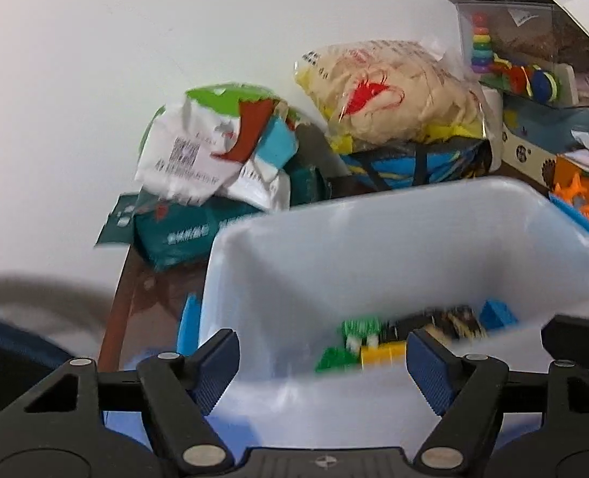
1. Pixel (499,72) is less than 100 cm from camera, true?
A) No B) Yes
B) Yes
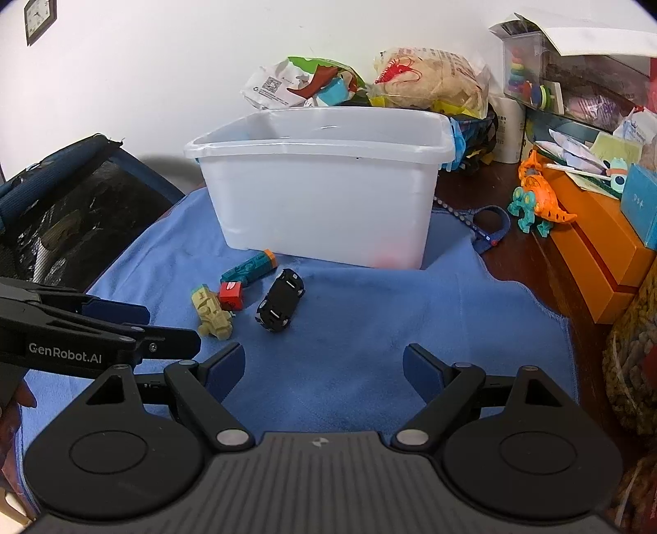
2. Pixel (329,233) is less than 52 cm from camera, true?
A) No B) Yes
B) Yes
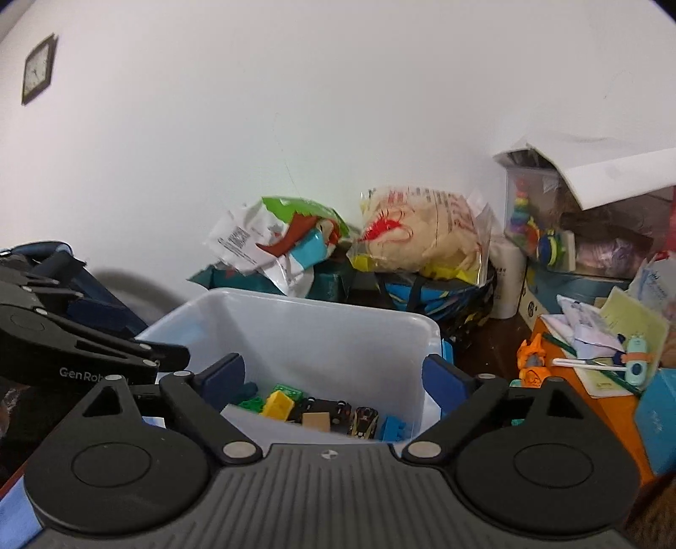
3. Pixel (417,171) is less than 100 cm from camera, true?
A) No B) Yes
B) Yes
